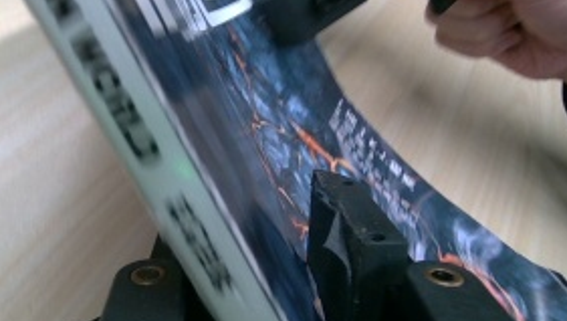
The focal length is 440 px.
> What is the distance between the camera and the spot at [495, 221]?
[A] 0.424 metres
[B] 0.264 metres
[B] 0.264 metres
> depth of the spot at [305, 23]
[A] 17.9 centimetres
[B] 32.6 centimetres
[A] 17.9 centimetres
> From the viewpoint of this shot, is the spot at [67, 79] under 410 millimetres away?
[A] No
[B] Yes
[B] Yes
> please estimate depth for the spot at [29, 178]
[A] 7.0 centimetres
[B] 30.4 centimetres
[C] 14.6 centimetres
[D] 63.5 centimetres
[C] 14.6 centimetres
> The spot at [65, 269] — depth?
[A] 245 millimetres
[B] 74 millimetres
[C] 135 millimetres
[C] 135 millimetres
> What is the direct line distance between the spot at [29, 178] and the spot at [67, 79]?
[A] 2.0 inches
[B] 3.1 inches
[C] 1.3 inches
[A] 2.0 inches
